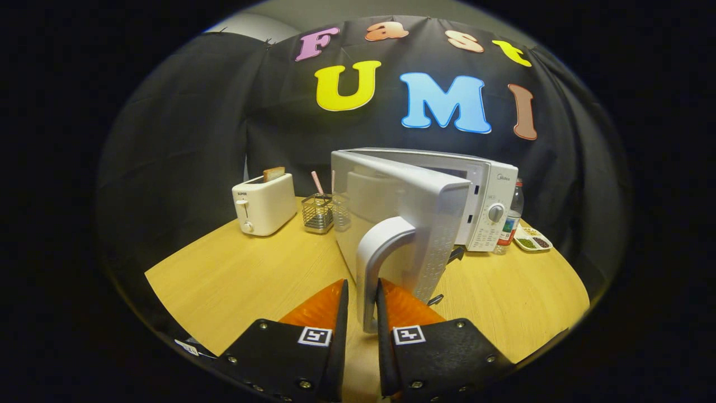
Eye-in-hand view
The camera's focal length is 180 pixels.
**the depth at the wooden table at <234, 280> (cm)?**
Estimated at 27.8 centimetres.

**Depth of the surface at <422, 215> from the viewer (cm)?**
I'd say 11.4 centimetres.

**Depth to the white toaster at <264, 202>, please. Answer in cm.**
44.0 centimetres from the camera.

